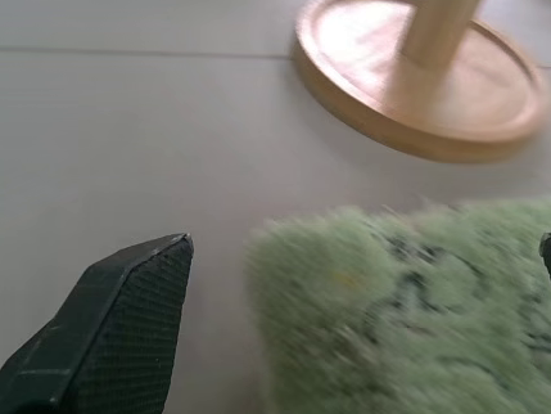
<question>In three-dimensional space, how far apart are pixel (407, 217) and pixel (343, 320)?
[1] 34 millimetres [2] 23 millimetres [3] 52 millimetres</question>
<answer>1</answer>
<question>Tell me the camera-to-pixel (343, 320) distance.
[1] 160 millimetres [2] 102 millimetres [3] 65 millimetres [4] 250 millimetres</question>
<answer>2</answer>
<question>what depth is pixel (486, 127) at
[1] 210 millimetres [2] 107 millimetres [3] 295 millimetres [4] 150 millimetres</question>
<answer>1</answer>
